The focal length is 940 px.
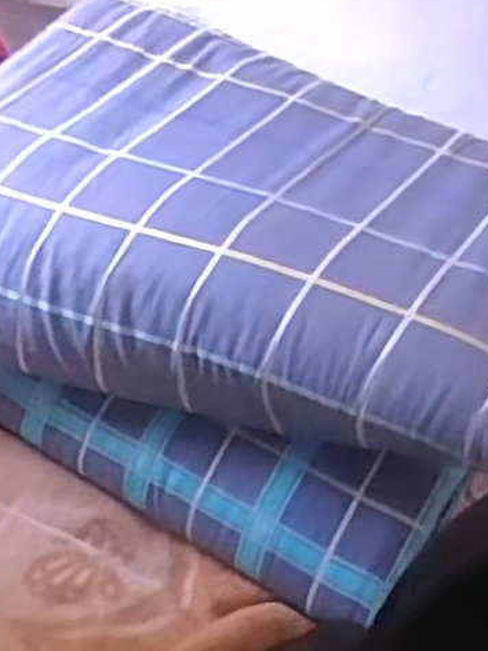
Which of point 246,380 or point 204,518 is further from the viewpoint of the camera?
point 204,518

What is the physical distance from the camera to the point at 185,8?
87.92 inches

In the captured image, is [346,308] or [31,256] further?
[31,256]

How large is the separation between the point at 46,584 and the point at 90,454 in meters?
0.16

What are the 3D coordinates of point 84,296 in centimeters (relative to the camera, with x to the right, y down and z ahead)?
(-17.2, -3.1, 101.5)

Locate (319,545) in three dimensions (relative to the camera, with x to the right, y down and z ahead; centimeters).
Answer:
(7.8, 22.8, 98.2)

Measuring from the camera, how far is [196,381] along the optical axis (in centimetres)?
97.0

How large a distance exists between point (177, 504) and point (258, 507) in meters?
0.11

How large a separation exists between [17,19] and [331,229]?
2032 millimetres

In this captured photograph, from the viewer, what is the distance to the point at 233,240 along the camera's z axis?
989 millimetres

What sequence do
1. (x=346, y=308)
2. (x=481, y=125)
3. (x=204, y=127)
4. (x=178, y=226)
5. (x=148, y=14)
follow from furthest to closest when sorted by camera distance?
(x=481, y=125) → (x=148, y=14) → (x=204, y=127) → (x=178, y=226) → (x=346, y=308)

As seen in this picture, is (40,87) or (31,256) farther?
(40,87)

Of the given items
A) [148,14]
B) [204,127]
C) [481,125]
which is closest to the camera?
[204,127]

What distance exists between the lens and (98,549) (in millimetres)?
1076

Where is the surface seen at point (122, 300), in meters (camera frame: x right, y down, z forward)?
(-0.129, -0.026, 0.994)

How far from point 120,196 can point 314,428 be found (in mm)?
339

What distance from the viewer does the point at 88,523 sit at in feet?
3.59

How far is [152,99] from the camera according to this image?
1.22 meters

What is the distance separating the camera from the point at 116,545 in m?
1.09

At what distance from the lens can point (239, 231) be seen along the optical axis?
0.99m

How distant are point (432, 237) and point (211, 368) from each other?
0.27 metres

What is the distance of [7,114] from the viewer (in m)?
1.20

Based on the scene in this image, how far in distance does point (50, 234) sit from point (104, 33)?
17.07 inches
